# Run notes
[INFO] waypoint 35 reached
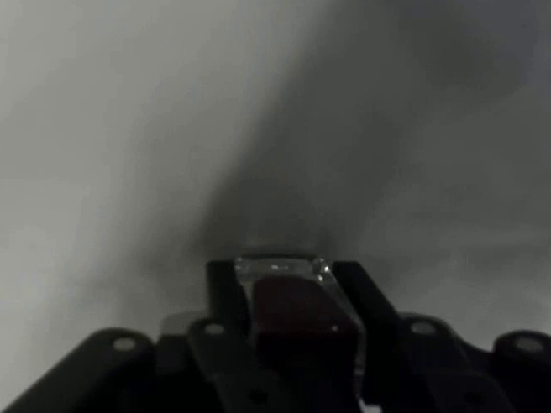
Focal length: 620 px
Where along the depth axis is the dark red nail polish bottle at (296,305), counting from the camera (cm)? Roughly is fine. 14 centimetres
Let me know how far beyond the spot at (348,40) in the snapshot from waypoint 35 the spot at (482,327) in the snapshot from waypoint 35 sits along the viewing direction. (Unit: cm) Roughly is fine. 3 centimetres
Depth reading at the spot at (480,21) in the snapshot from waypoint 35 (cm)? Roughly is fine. 16 centimetres
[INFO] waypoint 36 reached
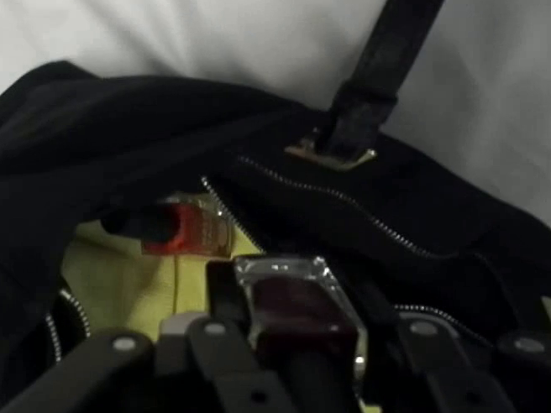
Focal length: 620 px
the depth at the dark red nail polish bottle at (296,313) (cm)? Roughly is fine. 14 centimetres
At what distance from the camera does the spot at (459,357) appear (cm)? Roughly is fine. 12 centimetres
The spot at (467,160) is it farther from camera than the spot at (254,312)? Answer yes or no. yes
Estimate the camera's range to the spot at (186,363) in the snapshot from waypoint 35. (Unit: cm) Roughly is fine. 12 centimetres
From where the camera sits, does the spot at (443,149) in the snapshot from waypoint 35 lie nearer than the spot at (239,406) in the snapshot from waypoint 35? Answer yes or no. no
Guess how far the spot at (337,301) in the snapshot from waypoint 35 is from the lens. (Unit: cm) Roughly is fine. 15 centimetres
